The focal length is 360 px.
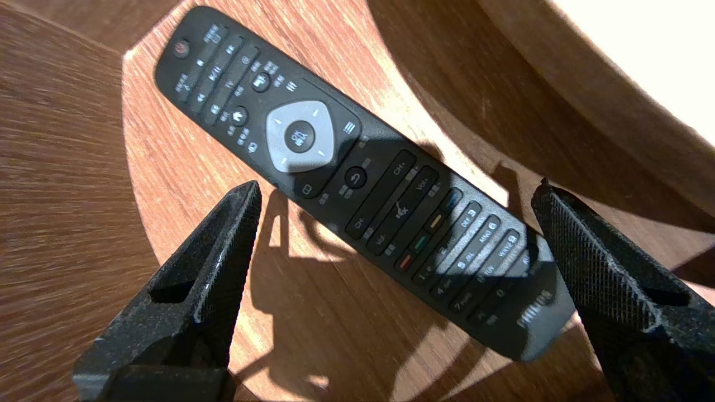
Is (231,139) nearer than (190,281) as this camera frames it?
No

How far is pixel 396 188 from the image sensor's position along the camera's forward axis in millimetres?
152

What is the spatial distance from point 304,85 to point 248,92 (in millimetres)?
27

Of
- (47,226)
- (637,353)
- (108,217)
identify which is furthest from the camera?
(108,217)

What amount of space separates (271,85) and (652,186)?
0.538 feet

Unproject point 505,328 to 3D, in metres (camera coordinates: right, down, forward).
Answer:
(0.059, 0.050, 0.144)

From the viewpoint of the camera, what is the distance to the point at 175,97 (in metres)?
0.17

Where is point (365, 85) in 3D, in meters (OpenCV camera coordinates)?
(0.003, -0.053, 0.164)

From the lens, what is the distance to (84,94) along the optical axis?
0.17 meters

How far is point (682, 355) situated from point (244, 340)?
6.65 inches

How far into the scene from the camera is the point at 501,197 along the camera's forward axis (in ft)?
0.51

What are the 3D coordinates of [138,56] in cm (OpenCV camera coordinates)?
(-11.5, -7.7, 18.7)

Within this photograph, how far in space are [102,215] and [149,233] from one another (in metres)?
0.03

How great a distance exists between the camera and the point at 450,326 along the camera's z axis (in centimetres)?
16.2

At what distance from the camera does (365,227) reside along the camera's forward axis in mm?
155

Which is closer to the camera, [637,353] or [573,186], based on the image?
[637,353]

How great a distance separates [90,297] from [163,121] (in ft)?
0.29

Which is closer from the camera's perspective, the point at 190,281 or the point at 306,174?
the point at 190,281

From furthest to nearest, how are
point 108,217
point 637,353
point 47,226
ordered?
1. point 108,217
2. point 47,226
3. point 637,353

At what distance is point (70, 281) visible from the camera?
14.1 cm

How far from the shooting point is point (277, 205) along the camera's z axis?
0.574 ft

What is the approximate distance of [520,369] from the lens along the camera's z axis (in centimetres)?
15.6
